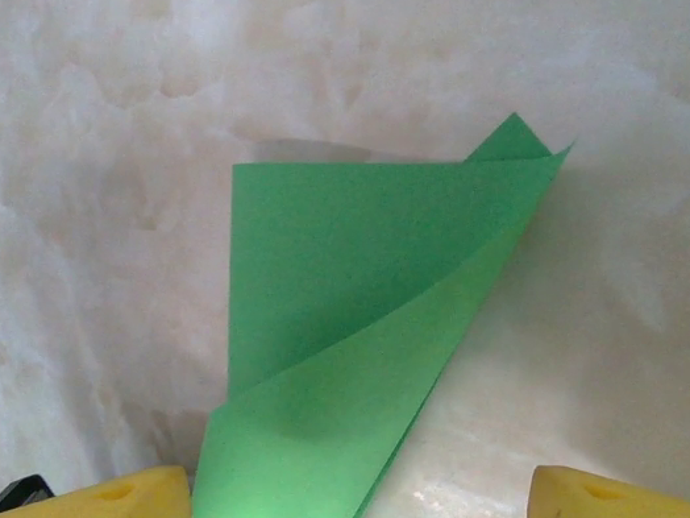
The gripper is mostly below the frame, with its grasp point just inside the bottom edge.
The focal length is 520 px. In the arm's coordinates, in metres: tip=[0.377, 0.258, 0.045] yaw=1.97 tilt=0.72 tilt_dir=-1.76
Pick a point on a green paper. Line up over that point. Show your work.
Green paper: pixel (366, 265)
Where the gripper would land: (444, 439)
Error right in the image ≈ -0.019 m
Error up in the image ≈ 0.040 m
Image right, in the arm's axes = (cos(yaw), sin(yaw)) = (cos(1.97), sin(1.97)) = (-0.389, 0.921)
Image up, in the arm's axes = (-sin(yaw), cos(yaw)) = (-0.921, -0.389)
Move = error right × image right + error up × image up = -0.019 × (-0.389, 0.921) + 0.040 × (-0.921, -0.389) = (-0.029, -0.033) m
Target = tip + move = (0.377, 0.258) + (-0.029, -0.033) = (0.348, 0.225) m
Length of the move = √((-0.029)² + (-0.033)²) = 0.044 m
Lined up to begin with (within 0.02 m)? 0.044 ≥ 0.02, so no
